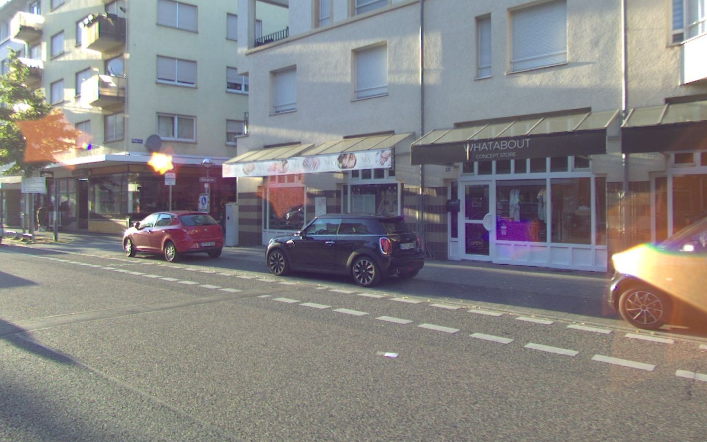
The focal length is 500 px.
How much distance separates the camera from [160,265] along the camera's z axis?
1368cm

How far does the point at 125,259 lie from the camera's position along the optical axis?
50.4ft

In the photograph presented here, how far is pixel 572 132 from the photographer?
39.3 ft

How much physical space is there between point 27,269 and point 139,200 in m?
20.2

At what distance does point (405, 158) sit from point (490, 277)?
4795 mm

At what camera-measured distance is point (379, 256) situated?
9.72 meters

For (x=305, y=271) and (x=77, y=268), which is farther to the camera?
(x=77, y=268)

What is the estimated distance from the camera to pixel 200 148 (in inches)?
1079

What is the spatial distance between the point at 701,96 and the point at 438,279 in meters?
6.52

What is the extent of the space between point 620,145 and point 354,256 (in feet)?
21.2

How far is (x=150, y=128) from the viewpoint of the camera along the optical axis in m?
25.8

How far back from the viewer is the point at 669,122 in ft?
31.0

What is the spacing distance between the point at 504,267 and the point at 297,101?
9.10 metres

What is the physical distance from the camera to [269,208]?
18785 mm

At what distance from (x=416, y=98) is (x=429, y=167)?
2.01 meters

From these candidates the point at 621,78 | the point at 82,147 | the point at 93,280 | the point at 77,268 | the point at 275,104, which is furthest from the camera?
the point at 82,147

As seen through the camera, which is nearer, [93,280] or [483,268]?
[93,280]

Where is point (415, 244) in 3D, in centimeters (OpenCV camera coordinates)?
(128, 47, 1033)

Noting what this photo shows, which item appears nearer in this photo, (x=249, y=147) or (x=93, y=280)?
(x=93, y=280)

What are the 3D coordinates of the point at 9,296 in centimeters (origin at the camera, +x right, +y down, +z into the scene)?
(-557, 119, 789)

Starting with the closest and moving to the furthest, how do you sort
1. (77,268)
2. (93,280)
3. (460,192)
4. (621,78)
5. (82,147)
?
1. (93,280)
2. (621,78)
3. (77,268)
4. (460,192)
5. (82,147)

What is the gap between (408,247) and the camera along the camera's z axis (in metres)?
10.1

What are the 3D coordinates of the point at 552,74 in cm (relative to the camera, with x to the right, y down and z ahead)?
(478, -344, 1201)
